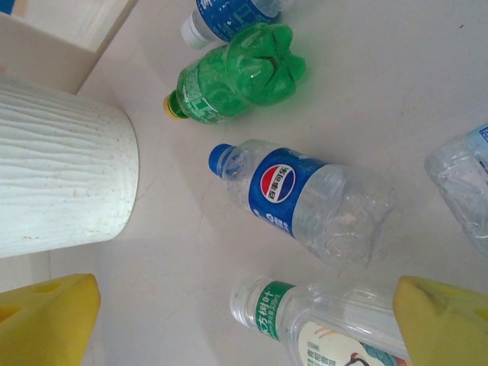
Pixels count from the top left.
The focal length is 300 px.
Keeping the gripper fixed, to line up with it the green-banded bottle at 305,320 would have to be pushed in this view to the left.
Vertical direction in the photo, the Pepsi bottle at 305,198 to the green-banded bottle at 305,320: down.
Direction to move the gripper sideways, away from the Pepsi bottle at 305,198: left.
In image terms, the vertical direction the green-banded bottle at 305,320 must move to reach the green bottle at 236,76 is up.
